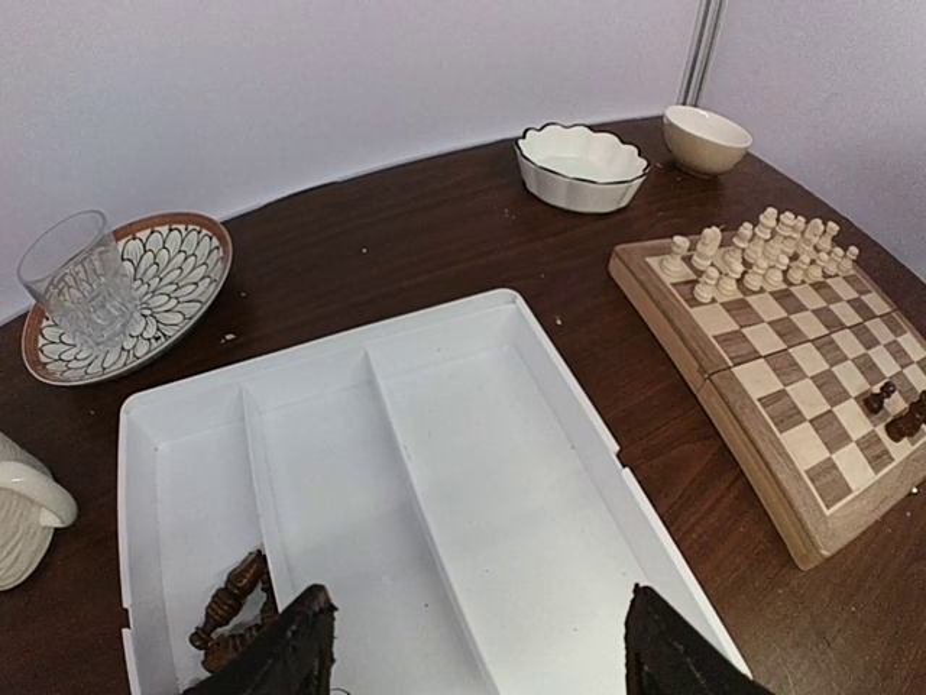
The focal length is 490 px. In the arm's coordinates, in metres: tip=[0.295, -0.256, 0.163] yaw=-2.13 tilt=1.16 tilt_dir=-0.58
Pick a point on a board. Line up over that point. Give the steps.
Board: at (783, 362)
Where the gripper would land: (467, 676)
Error right in the picture ≈ 0.229 m
Error up in the picture ≈ 0.187 m
Picture right, in the arm's axes = (cos(yaw), sin(yaw)) = (cos(-2.13), sin(-2.13)) = (-0.531, -0.848)
Picture up, in the arm's axes = (-sin(yaw), cos(yaw)) = (0.848, -0.531)
Move = error right × picture right + error up × picture up = 0.229 × (-0.531, -0.848) + 0.187 × (0.848, -0.531) = (0.037, -0.293) m
New position = tip + move = (0.295, -0.256) + (0.037, -0.293) = (0.332, -0.549) m
Distance to move = √(0.037² + (-0.293)²) = 0.295 m
Already lined up (within 0.02 m)? 0.295 ≥ 0.02, so no
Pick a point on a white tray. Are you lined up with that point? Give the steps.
White tray: at (420, 464)
Where the gripper would land: (467, 676)
Error right in the picture ≈ -0.029 m
Error up in the picture ≈ 0.118 m
Picture right, in the arm's axes = (cos(yaw), sin(yaw)) = (cos(-2.13), sin(-2.13)) = (-0.531, -0.848)
Picture up, in the arm's axes = (-sin(yaw), cos(yaw)) = (0.848, -0.531)
Move = error right × picture right + error up × picture up = -0.029 × (-0.531, -0.848) + 0.118 × (0.848, -0.531) = (0.115, -0.038) m
New position = tip + move = (0.295, -0.256) + (0.115, -0.038) = (0.410, -0.294) m
Distance to move = √(0.115² + (-0.038)²) = 0.121 m
Lined up (within 0.02 m)? 0.121 ≥ 0.02, so no
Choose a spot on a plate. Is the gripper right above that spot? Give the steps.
Plate: at (178, 252)
Where the gripper would land: (467, 676)
Error right in the picture ≈ -0.273 m
Error up in the picture ≈ 0.307 m
Picture right, in the arm's axes = (cos(yaw), sin(yaw)) = (cos(-2.13), sin(-2.13)) = (-0.531, -0.848)
Picture up, in the arm's axes = (-sin(yaw), cos(yaw)) = (0.848, -0.531)
Move = error right × picture right + error up × picture up = -0.273 × (-0.531, -0.848) + 0.307 × (0.848, -0.531) = (0.405, 0.068) m
New position = tip + move = (0.295, -0.256) + (0.405, 0.068) = (0.700, -0.188) m
Distance to move = √(0.405² + 0.068²) = 0.411 m
Lined up (within 0.02 m)? 0.411 ≥ 0.02, so no
